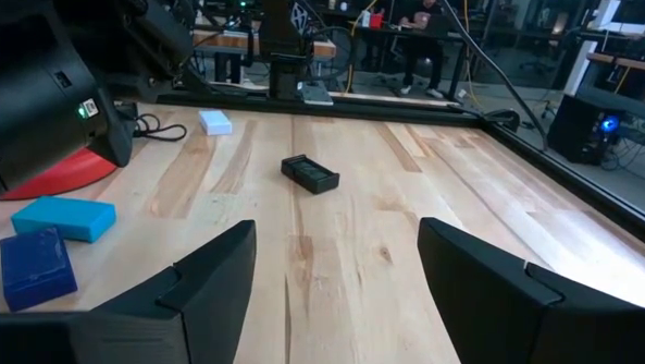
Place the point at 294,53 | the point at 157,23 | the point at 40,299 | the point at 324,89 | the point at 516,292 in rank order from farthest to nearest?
the point at 324,89 → the point at 294,53 → the point at 40,299 → the point at 157,23 → the point at 516,292

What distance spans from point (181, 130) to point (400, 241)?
1.122 ft

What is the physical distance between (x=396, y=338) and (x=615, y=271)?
0.745 feet

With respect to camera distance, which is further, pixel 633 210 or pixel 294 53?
pixel 294 53

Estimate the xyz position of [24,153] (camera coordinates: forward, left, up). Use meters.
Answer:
(0.138, 0.119, 0.011)

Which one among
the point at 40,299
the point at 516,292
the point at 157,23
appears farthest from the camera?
the point at 40,299

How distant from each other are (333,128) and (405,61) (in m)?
3.546

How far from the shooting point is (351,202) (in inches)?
14.53

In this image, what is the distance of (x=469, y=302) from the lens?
81 millimetres

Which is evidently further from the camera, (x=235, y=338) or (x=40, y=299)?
(x=40, y=299)

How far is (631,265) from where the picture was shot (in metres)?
0.327

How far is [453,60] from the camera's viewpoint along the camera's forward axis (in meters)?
3.795

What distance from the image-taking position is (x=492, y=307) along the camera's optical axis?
0.073 m

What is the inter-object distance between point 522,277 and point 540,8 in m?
4.550

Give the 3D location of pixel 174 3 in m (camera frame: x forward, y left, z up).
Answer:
(0.203, 0.087, 0.104)

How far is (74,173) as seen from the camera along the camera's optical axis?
0.326 meters

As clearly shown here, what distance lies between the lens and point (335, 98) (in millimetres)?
658

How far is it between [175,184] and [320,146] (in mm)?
206

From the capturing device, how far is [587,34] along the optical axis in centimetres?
329.9

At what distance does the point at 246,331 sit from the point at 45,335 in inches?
7.85

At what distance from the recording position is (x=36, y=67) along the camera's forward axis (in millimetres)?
137

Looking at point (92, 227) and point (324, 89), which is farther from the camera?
point (324, 89)

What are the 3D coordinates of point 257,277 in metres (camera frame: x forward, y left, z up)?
(0.259, 0.048, -0.069)
